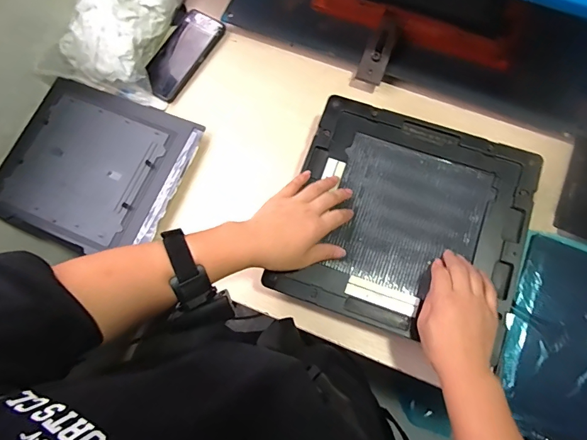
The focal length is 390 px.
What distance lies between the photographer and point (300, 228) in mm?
432

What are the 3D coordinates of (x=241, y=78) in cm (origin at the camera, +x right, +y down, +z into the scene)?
(-8.2, -22.5, 62.6)

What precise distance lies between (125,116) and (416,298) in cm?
48.7

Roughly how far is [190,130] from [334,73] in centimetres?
24.1

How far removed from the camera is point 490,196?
488 millimetres

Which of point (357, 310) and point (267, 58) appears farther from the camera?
point (267, 58)

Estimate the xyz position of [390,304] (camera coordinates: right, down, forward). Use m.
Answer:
(0.117, 0.102, 0.473)

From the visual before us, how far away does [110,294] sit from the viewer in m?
0.364

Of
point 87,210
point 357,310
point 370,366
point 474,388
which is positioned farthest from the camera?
point 370,366

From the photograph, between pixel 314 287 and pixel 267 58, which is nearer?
pixel 314 287

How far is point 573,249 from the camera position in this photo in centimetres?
52.7

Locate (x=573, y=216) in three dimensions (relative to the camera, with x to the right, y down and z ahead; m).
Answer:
(0.374, -0.004, 0.508)

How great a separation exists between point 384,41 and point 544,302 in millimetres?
426

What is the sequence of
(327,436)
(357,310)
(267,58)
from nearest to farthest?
(327,436)
(357,310)
(267,58)

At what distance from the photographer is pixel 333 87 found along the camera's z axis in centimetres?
61.2

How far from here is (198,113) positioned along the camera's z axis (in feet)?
2.016

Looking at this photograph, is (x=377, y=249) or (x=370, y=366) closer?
(x=377, y=249)

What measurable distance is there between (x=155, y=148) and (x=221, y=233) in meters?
0.233

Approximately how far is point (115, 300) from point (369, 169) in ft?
1.072

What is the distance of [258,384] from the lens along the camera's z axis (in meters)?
0.302

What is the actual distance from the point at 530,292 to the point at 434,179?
0.662 feet

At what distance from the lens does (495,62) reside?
1.835ft

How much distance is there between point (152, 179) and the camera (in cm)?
56.8
